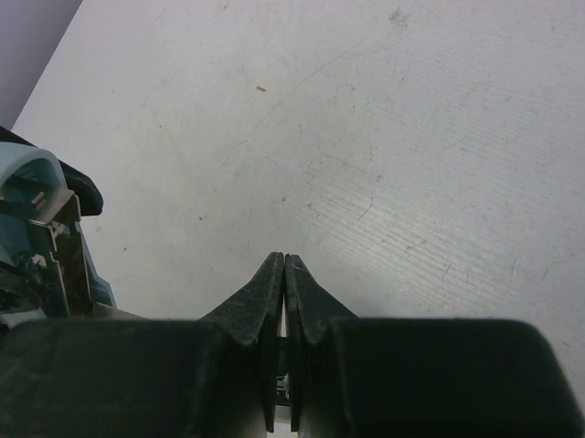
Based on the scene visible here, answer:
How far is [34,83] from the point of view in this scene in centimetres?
57.1

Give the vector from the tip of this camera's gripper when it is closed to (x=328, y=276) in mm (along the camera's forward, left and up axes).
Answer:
(113, -30, -24)

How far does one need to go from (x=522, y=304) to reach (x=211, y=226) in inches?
9.36

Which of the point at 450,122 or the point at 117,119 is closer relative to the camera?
the point at 450,122

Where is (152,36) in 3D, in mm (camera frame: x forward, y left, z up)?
(427, 166, 218)

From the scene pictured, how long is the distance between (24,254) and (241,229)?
214 mm

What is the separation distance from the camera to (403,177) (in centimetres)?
25.4

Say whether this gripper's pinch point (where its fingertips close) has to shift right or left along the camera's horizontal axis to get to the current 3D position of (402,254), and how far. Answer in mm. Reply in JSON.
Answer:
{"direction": "right", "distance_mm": 78}

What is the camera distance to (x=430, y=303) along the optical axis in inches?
8.98

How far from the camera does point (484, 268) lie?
219mm

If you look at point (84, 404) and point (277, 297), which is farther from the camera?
point (277, 297)

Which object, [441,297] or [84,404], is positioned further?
[441,297]

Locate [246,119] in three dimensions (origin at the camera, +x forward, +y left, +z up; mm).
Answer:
(331, 41, 90)

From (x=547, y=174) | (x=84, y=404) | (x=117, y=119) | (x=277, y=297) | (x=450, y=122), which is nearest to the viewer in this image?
(x=84, y=404)

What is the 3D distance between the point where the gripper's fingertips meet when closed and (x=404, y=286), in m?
0.121

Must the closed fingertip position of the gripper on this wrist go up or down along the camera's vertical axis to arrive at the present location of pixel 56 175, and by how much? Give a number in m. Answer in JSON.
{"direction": "up", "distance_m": 0.031}

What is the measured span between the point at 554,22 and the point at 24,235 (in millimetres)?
311

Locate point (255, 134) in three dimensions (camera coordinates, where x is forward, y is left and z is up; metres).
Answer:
(0.323, 0.031, 0.075)

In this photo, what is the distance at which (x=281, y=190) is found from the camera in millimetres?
297

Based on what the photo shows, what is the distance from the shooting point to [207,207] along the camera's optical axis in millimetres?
327

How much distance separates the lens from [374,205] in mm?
259

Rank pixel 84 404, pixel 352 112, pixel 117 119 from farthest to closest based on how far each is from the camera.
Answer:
pixel 117 119, pixel 352 112, pixel 84 404

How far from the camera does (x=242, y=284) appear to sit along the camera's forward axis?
0.292m

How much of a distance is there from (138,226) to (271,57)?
0.691 feet

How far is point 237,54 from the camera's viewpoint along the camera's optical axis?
1.169ft

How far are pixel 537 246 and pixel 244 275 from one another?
203 mm

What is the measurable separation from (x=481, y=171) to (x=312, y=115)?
13.7cm
